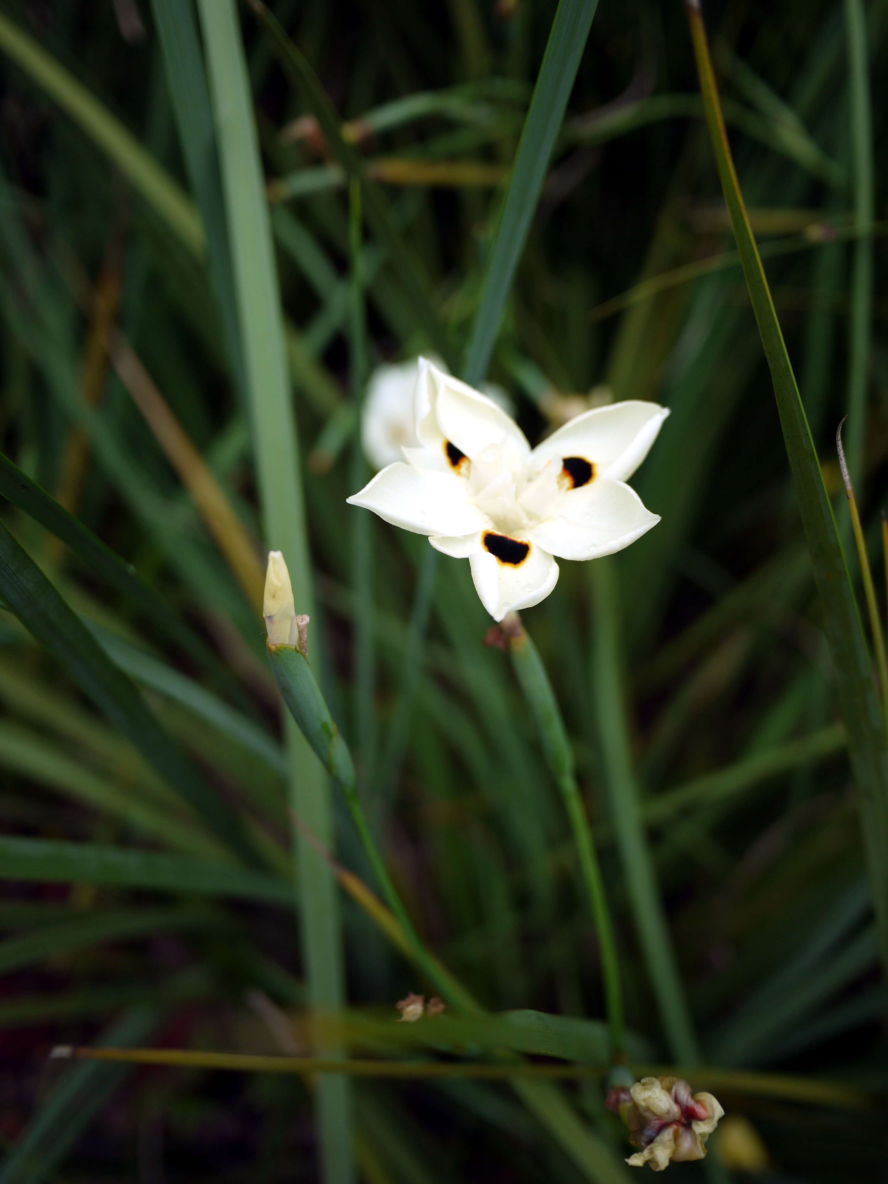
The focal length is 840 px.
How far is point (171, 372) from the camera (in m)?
0.28
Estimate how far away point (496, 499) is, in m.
0.13
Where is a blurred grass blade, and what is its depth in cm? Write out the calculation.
Position in the image: (363, 521)
Edges: (353, 180), (372, 791)
Apparent span = sqrt((372 - 353)**2 + (791 - 180)**2) = 611 px
Physical span ~ 14.5 cm
Depth = focal length * physical span / apparent span = 840 * 14.5 / 611 = 19.9 cm
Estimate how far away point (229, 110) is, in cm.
15.9
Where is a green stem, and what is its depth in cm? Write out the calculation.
Position in the image: (634, 818)
Edges: (591, 566), (683, 1063)
Apparent span = sqrt((683 - 591)**2 + (1063 - 566)**2) = 505 px
Physical span ~ 12.5 cm
Depth = focal length * physical span / apparent span = 840 * 12.5 / 505 = 20.8 cm
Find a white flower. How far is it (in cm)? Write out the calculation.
Position in the image: (514, 487)
Edges: (348, 499), (659, 518)
Apparent span = sqrt((659 - 348)**2 + (518 - 499)**2) = 312 px
Physical span ~ 4.9 cm
Depth = focal length * physical span / apparent span = 840 * 4.9 / 312 = 13.2 cm
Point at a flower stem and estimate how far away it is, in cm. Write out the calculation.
Position in the image: (574, 809)
Edges: (518, 617), (624, 1054)
Apparent span = sqrt((624 - 518)**2 + (1054 - 617)**2) = 450 px
Physical span ~ 7.4 cm
Depth = focal length * physical span / apparent span = 840 * 7.4 / 450 = 13.8 cm
